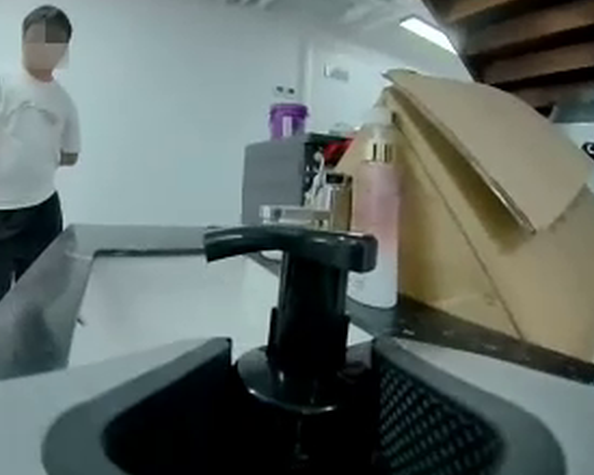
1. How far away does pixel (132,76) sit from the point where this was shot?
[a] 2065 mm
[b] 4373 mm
a
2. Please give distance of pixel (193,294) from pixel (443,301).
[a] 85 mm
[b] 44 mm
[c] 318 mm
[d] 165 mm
c
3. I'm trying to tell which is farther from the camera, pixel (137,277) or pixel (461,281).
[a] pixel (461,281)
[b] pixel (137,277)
b
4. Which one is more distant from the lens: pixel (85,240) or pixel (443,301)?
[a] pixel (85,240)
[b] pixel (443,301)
a
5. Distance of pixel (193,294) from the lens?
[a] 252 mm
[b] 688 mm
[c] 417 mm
c
